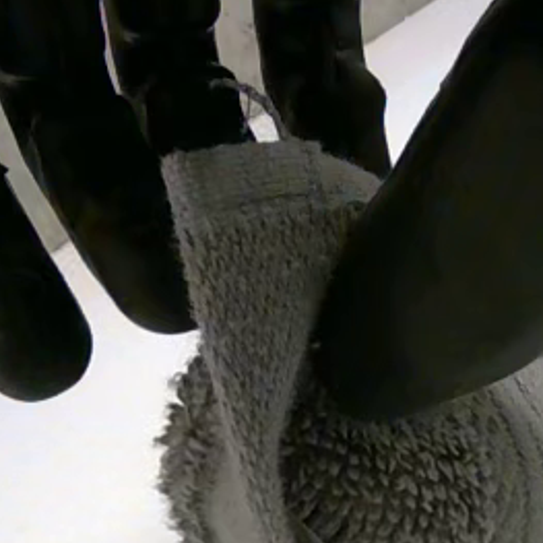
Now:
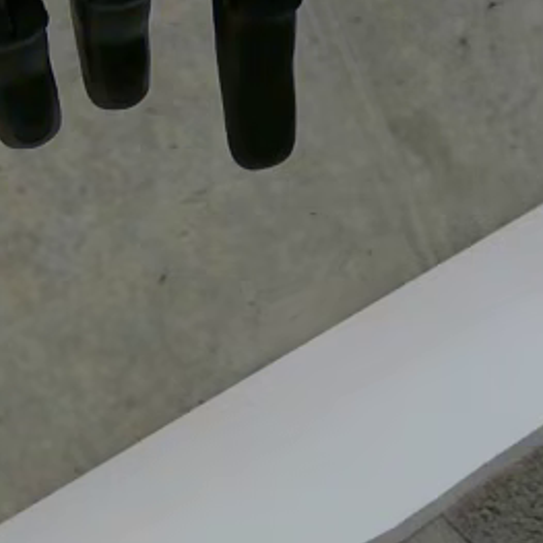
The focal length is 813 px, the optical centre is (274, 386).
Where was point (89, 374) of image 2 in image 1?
out of view
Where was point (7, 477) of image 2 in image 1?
out of view
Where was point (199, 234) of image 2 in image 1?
out of view
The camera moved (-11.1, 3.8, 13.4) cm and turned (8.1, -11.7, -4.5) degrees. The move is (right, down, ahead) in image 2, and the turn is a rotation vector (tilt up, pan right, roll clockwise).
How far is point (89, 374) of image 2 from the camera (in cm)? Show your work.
Match in image 1: out of view, so can't triangulate
Depth ≈ 60.6 cm
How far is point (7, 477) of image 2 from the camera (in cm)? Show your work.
Match in image 1: out of view, so can't triangulate
Depth ≈ 60.1 cm
